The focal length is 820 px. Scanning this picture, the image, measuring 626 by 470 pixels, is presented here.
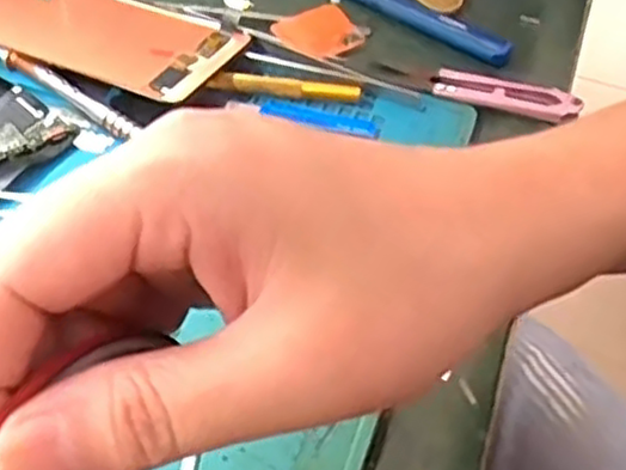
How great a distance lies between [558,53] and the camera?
16.59 inches

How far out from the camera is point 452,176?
0.180 meters

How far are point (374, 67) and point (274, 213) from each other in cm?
25.6

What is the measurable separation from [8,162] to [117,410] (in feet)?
0.733

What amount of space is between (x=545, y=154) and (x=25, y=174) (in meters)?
0.237

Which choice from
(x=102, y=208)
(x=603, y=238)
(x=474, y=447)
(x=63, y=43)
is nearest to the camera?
(x=102, y=208)

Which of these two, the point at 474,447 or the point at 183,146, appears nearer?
the point at 183,146

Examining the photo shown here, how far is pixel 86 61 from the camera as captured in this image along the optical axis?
37.0 cm

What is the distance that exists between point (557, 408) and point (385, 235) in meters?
0.442

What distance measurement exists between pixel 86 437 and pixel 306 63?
0.263 meters

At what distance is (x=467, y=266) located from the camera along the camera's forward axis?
171 millimetres

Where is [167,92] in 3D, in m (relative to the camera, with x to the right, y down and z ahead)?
(-0.064, -0.062, 0.356)

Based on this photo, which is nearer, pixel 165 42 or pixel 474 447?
pixel 474 447

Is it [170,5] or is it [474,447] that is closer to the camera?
[474,447]

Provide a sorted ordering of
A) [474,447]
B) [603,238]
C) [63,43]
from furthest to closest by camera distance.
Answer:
[63,43] > [474,447] > [603,238]

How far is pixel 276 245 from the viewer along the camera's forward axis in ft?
0.522

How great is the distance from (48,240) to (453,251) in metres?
0.080

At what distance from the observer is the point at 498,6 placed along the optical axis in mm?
435

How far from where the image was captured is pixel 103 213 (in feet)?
0.507

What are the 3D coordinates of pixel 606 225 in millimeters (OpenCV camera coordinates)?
(68, -2, 192)

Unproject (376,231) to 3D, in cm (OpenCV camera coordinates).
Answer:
(1.3, -0.1, 16.4)

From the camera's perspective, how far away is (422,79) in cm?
39.7

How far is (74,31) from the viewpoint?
0.389m
